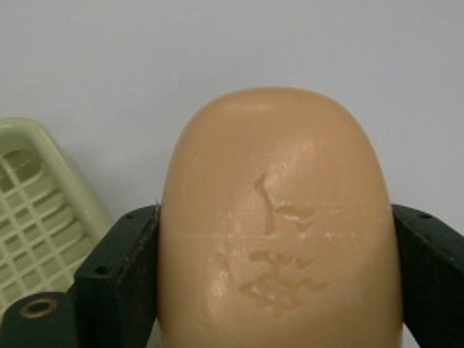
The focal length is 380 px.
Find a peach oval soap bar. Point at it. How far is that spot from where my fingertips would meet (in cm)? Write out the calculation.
Where the fingertips would meet: pixel (265, 235), depth ≈ 11.4 cm
Peach oval soap bar: pixel (281, 317), depth ≈ 7.0 cm
Forward = object depth - fingertip depth = 7.0 - 11.4 = -4.4 cm
Right of the fingertips ≈ -0.1 cm
Down from the fingertips ≈ 1.2 cm
Straight-line distance = √(forward² + right² + down²) = √((-4.4)² + (-0.1)² + 1.2²) = 4.6 cm
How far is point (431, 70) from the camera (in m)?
0.217
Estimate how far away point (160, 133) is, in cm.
20.3
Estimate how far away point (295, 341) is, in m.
0.069
